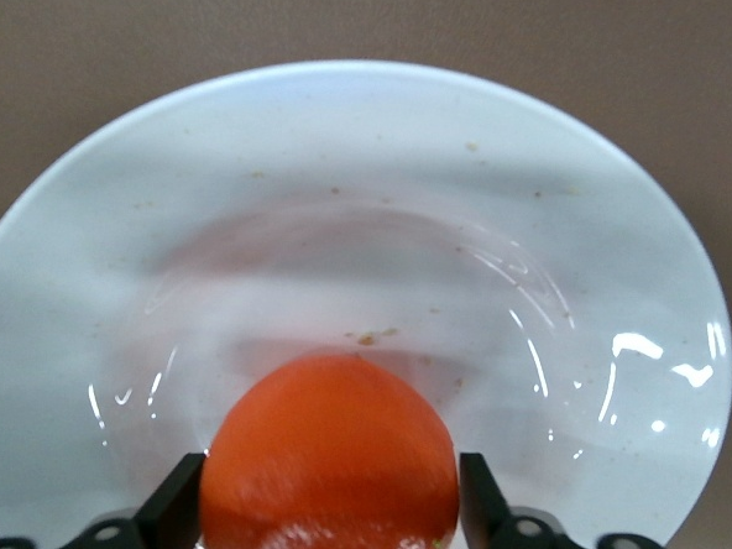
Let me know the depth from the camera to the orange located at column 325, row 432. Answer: 118 mm.
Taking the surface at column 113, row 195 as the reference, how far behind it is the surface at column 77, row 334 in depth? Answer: 24 mm.
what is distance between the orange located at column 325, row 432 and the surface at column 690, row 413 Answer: 115 mm.
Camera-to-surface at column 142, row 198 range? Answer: 120 mm.
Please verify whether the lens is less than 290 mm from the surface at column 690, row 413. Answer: Yes.
